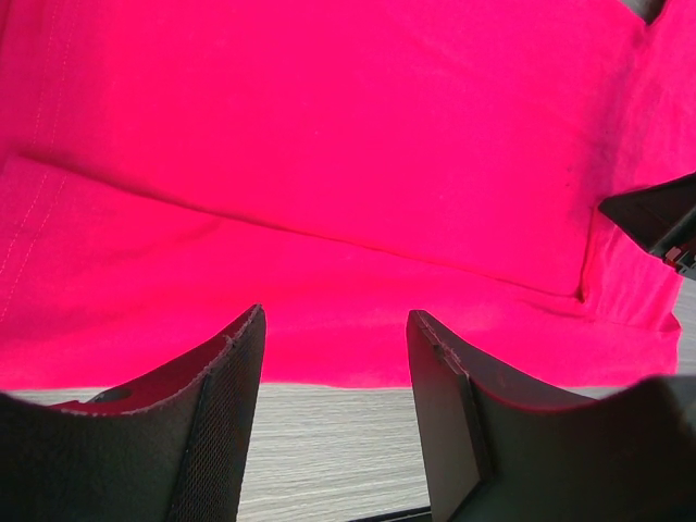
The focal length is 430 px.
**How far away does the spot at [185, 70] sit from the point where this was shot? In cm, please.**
20.2 centimeters

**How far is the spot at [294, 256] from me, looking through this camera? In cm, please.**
24.9 centimeters

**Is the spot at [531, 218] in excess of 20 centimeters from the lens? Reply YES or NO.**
YES

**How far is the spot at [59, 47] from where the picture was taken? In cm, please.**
17.7 centimeters

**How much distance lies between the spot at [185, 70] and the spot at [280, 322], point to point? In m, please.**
0.142 meters

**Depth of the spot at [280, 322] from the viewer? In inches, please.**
10.0 inches

